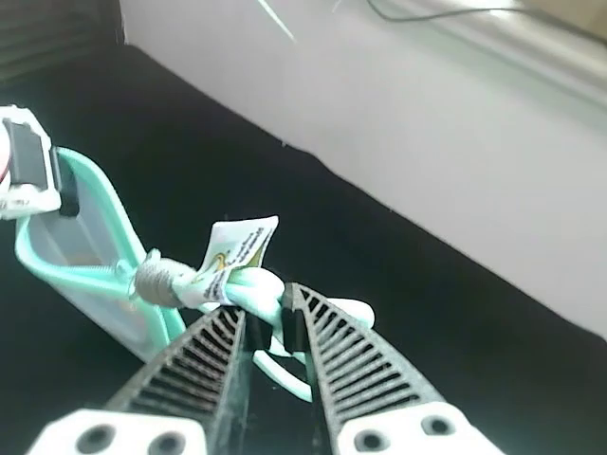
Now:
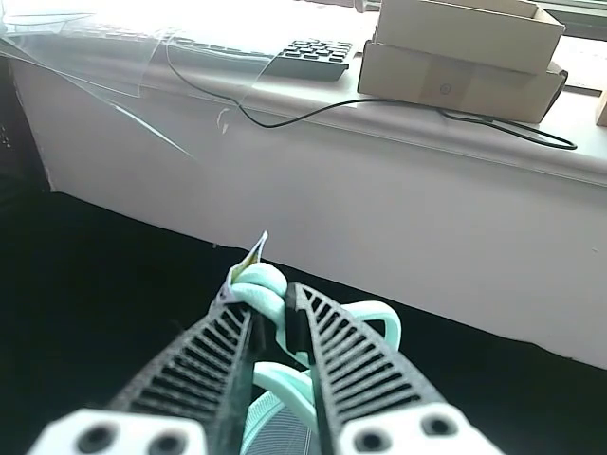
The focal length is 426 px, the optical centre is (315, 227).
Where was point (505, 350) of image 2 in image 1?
[566, 331]
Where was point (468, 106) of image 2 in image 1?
out of view
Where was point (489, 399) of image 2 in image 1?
[536, 376]
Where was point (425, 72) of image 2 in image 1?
out of view
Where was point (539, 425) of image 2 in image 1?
[581, 415]
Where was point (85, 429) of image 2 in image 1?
on the gripper
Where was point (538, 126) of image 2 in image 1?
out of view
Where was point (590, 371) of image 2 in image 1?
out of view
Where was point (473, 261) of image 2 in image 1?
[570, 232]
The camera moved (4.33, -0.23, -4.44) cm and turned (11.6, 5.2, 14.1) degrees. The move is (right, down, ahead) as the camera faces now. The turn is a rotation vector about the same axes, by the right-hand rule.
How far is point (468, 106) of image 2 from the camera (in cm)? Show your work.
In image 1: out of view, so can't triangulate
Depth ≈ 42.3 cm
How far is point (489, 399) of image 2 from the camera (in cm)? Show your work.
In image 1: (536, 376)
Lens distortion: small
Without the rotation = (536, 376) rotated by (-11.6, -5.2, -14.1) degrees = (546, 412)
Shift in x = 546 − 489 = 57 px
Pixels from centre = 546 − 315 = 231 px
Depth = (focal length × move right − pixels from centre × move ahead) ÷ shift = (426 × 4.33 − 231 × (-4.44)) ÷ 57 = (1844.58 − (-1025.64)) ÷ 57 = 2870.22 ÷ 57 = 50.4 cm
